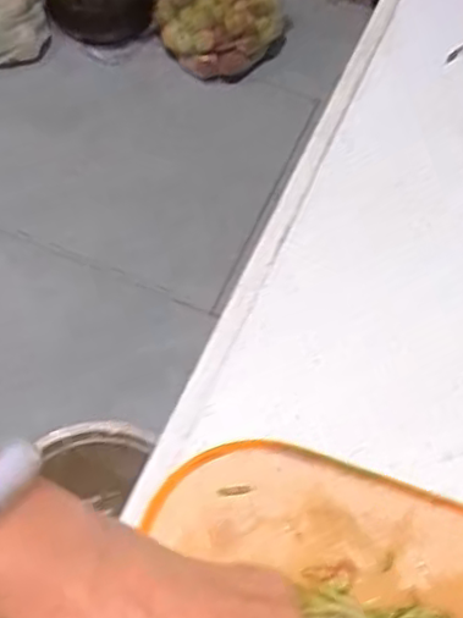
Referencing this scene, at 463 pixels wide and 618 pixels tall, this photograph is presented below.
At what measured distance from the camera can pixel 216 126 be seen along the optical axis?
1554 mm

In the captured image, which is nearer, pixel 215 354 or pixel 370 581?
pixel 370 581

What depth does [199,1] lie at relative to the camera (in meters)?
1.669

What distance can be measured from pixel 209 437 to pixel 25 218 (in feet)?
3.553

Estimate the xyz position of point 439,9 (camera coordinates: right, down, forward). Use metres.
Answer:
(0.172, -0.248, 0.667)

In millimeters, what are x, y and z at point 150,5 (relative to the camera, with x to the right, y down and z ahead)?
(-175, -650, 1696)

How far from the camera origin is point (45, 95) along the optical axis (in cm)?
149.9

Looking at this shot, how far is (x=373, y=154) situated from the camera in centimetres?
58.2

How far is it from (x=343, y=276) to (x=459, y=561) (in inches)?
7.79

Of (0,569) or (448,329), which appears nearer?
(0,569)

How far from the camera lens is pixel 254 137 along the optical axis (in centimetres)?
155.1

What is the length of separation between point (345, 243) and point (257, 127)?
1069mm

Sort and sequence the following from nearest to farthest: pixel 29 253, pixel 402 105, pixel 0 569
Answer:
pixel 0 569, pixel 402 105, pixel 29 253

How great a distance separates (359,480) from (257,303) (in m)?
0.133

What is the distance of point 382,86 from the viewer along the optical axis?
0.613m

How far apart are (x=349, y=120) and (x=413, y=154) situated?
2.16 inches

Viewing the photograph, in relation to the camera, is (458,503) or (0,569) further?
(458,503)

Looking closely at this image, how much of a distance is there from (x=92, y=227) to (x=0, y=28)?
0.524m

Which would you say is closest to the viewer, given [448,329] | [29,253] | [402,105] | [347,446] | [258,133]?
[347,446]

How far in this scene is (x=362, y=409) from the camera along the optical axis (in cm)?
47.1

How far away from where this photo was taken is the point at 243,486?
426 millimetres

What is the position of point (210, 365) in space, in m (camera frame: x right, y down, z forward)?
(-0.013, 0.035, 0.473)

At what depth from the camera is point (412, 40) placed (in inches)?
25.26
